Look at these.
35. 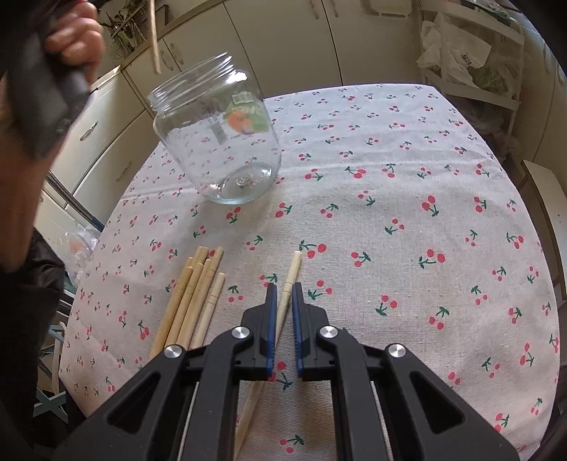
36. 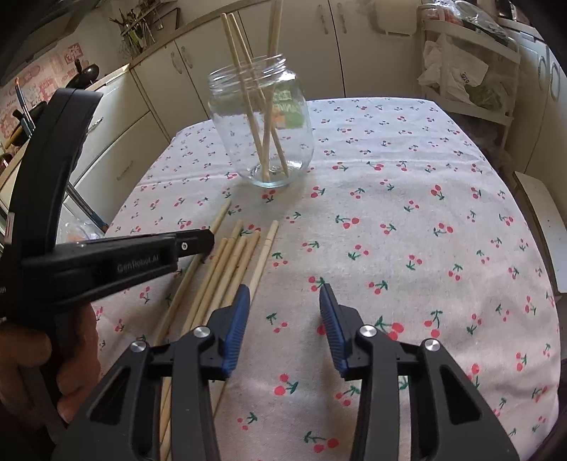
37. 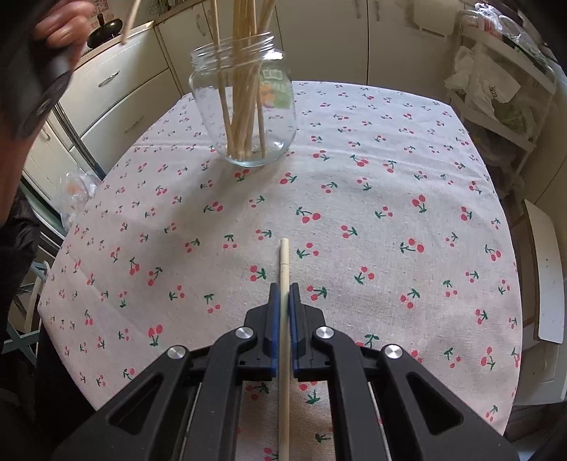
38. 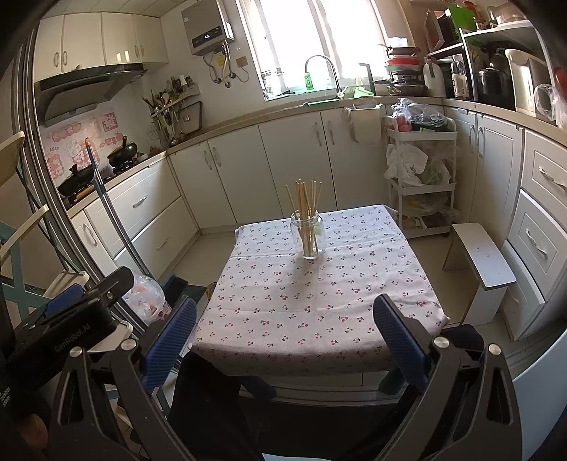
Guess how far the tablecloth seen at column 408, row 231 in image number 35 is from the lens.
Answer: about 129 millimetres
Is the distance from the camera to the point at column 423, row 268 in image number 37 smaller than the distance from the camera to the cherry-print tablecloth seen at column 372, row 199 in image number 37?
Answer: yes
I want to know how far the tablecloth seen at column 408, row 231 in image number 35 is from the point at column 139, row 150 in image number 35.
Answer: about 1387 millimetres
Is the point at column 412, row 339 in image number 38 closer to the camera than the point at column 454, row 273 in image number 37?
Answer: yes
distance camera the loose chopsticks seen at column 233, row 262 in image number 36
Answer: about 161 millimetres
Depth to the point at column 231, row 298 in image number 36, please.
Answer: about 146 millimetres
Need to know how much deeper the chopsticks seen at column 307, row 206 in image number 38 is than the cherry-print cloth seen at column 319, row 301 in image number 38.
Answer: about 102 millimetres
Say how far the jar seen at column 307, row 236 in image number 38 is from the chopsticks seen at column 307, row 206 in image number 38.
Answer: about 77 millimetres
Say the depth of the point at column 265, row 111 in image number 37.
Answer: about 155 millimetres
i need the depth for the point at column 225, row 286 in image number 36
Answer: about 152 millimetres
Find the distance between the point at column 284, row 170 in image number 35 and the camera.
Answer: about 197 millimetres
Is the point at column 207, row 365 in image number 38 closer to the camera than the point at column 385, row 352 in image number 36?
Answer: no
